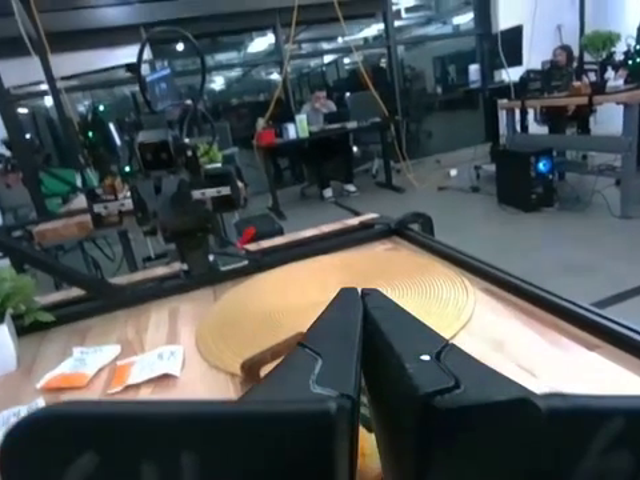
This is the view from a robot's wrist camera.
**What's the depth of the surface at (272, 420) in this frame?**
The camera is 35 millimetres from the surface at (272, 420).

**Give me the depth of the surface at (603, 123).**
I'd estimate 3051 millimetres.

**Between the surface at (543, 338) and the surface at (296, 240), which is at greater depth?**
the surface at (296, 240)

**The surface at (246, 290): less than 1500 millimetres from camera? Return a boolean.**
True

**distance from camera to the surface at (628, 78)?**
Close to 2805 millimetres.

